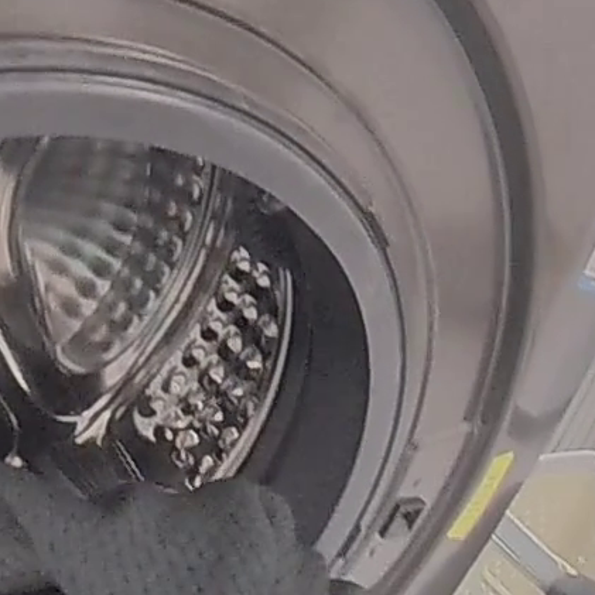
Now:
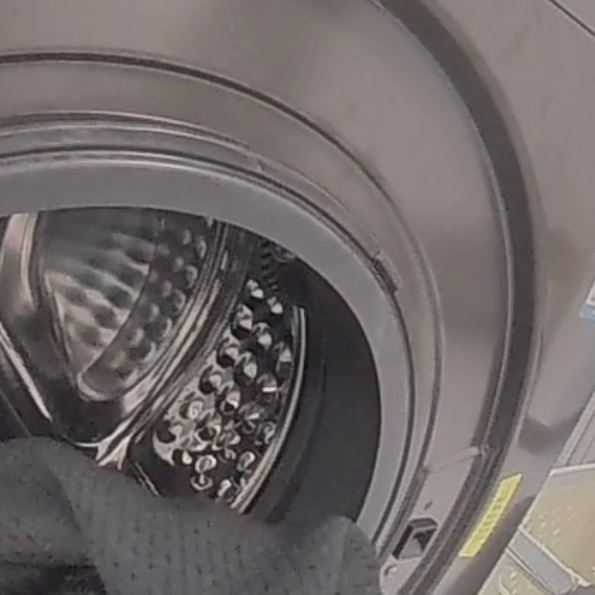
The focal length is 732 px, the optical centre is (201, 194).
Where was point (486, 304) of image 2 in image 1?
[483, 267]
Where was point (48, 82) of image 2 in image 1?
out of view
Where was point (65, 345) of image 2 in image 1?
[45, 316]
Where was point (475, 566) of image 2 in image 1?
[462, 549]
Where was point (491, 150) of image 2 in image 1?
[492, 100]
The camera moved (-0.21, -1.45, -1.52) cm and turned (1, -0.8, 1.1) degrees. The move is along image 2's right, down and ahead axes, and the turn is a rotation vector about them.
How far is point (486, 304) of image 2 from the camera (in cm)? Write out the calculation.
Match in image 1: (483, 267)
Lens distortion: too large to triangulate
Estimated depth ≈ 30.4 cm
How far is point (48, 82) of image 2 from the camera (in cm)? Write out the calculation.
Match in image 1: out of view, so can't triangulate
Estimated depth ≈ 18.5 cm
